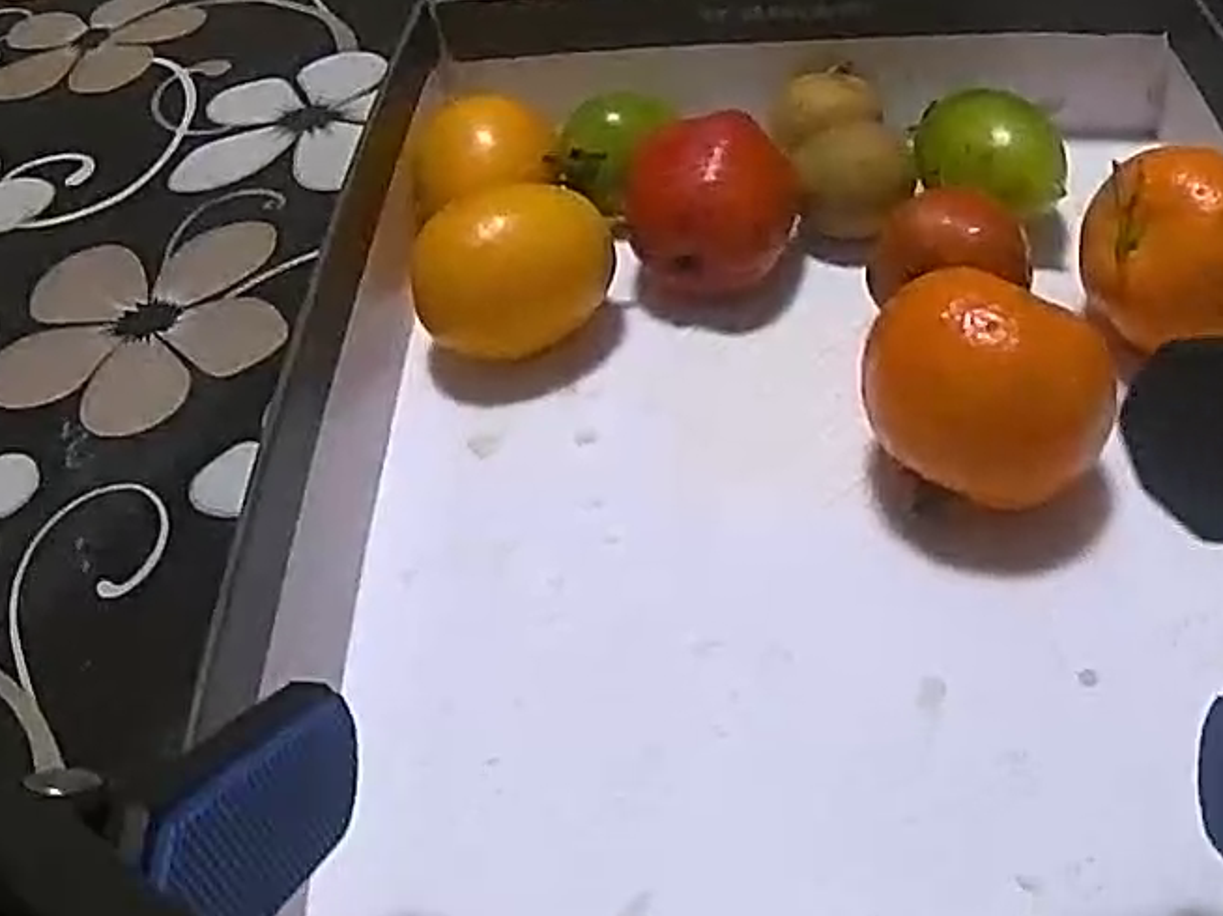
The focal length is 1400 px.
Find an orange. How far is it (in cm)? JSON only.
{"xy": [986, 380], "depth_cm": 21.2}
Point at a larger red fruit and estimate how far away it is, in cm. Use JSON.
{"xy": [715, 202], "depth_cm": 26.2}
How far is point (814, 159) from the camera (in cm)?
28.5
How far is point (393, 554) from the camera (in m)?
0.23
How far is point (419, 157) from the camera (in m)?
0.28
